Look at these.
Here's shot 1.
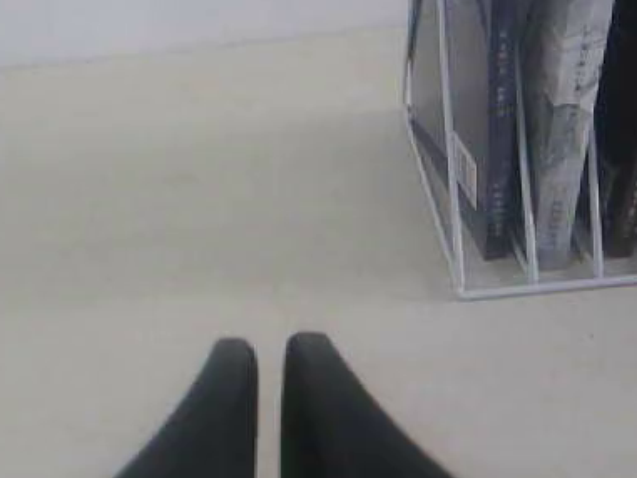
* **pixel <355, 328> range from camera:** 391 millimeters.
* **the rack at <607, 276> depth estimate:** 406 millimeters.
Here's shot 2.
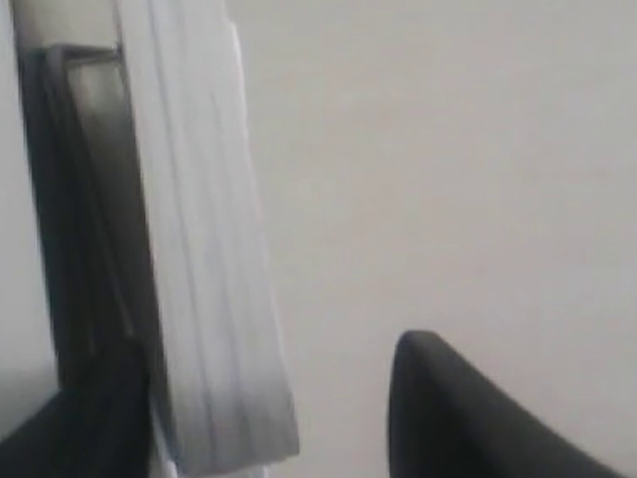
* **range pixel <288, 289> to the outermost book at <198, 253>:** 215 millimeters.
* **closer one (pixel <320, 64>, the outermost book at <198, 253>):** The outermost book at <198, 253>.
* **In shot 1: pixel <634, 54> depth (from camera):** 367 millimeters.
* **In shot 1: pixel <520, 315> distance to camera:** 390 millimeters.
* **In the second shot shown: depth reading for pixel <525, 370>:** 322 millimeters.
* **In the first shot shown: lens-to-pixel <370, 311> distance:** 400 millimeters.
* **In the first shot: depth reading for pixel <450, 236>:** 441 millimeters.
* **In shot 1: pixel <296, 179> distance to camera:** 498 millimeters.
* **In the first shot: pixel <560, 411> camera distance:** 344 millimeters.
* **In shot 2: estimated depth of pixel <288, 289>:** 324 millimeters.
